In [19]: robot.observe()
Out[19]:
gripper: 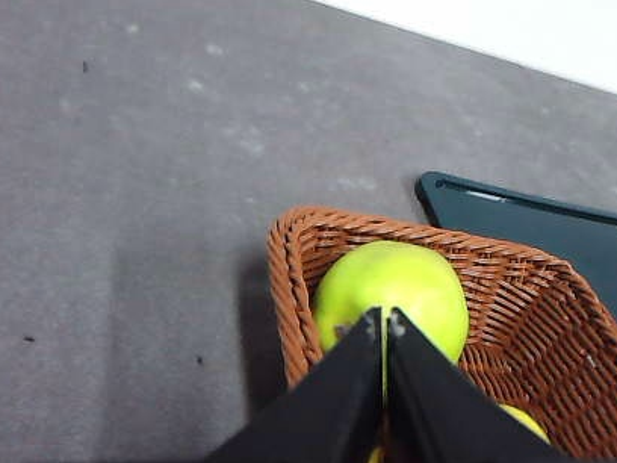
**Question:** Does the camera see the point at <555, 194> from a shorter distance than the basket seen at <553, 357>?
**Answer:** No.

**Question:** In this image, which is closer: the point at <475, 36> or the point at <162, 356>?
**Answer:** point at <162, 356>

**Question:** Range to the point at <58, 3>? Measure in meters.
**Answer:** 0.551

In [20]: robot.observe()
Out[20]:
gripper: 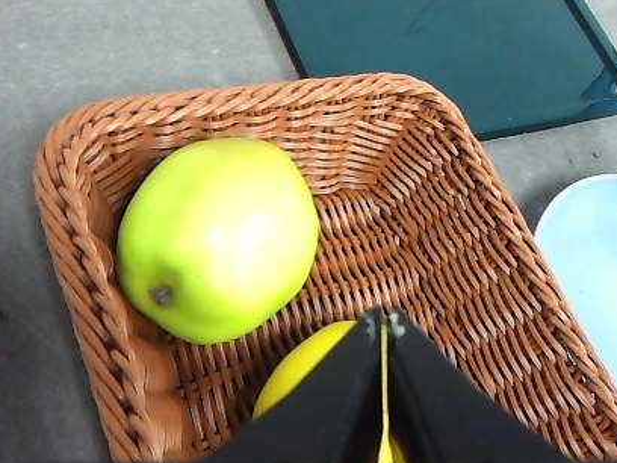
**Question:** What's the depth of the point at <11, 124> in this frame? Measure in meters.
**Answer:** 0.328

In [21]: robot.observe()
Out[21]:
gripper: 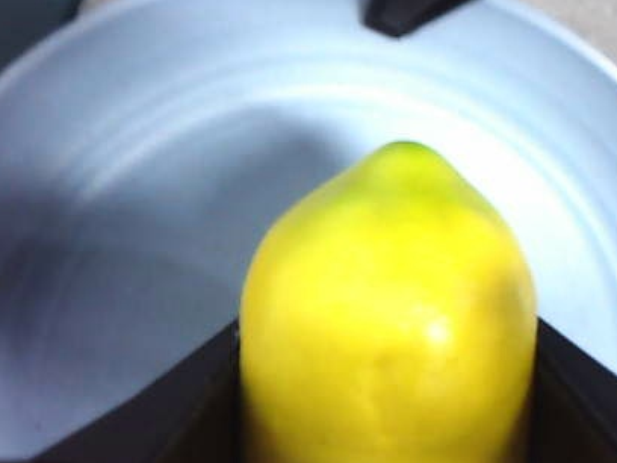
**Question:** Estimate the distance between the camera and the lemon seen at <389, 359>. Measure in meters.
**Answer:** 0.099

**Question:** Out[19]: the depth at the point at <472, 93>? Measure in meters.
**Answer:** 0.735

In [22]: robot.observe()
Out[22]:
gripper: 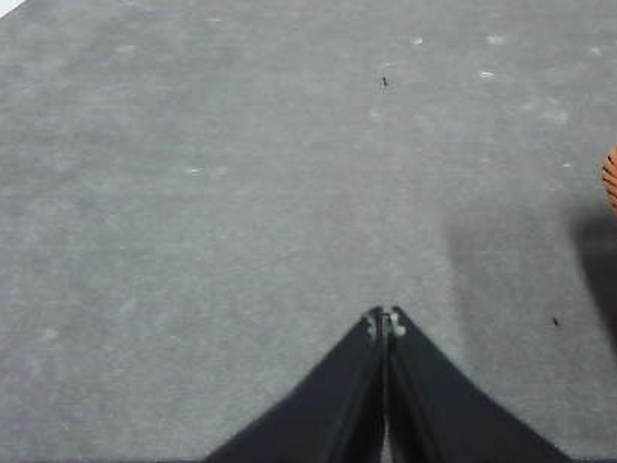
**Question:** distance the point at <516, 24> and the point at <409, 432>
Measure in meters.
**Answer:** 0.549

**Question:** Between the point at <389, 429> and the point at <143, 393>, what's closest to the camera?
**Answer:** point at <389, 429>

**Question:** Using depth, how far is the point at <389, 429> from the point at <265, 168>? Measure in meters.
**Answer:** 0.297

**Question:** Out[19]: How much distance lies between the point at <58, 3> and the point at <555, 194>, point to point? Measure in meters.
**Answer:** 0.447

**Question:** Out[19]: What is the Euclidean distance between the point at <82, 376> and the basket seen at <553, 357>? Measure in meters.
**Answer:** 0.243

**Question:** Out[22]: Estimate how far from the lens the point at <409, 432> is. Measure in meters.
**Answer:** 0.099

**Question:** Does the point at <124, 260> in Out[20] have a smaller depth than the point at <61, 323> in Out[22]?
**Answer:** Yes.

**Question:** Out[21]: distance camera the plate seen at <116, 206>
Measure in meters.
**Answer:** 0.206

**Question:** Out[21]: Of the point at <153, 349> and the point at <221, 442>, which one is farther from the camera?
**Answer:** point at <153, 349>

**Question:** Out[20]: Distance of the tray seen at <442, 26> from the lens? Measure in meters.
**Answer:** 0.457

